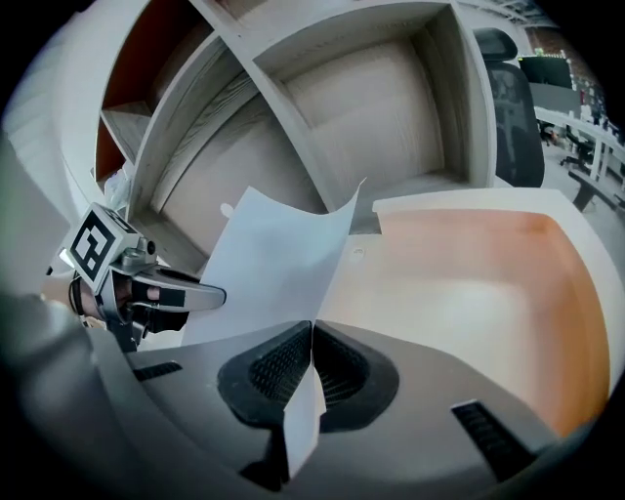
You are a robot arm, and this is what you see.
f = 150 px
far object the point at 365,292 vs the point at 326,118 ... The point at 326,118
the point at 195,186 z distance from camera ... 34 centimeters
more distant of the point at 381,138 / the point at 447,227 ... The point at 381,138
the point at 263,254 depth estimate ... 18 centimeters
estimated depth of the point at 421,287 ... 12 centimeters
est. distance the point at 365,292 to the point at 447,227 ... 12 centimeters
